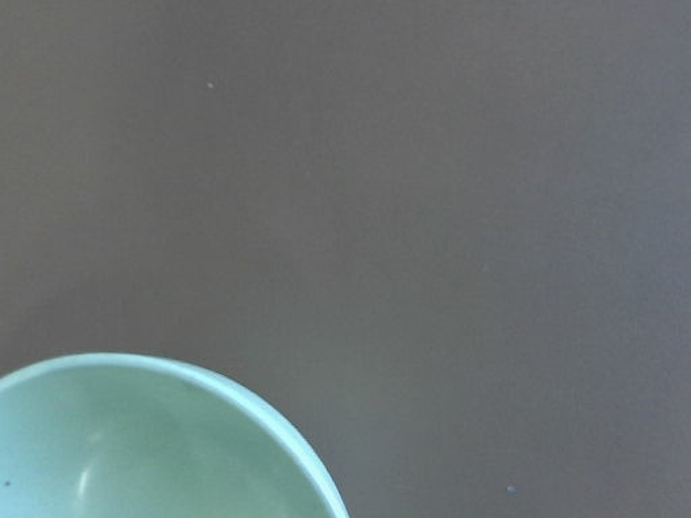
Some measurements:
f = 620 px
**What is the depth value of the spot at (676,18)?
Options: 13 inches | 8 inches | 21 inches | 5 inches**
8 inches

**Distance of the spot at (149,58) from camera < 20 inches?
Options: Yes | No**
Yes

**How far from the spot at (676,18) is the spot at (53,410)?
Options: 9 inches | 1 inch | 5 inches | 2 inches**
9 inches

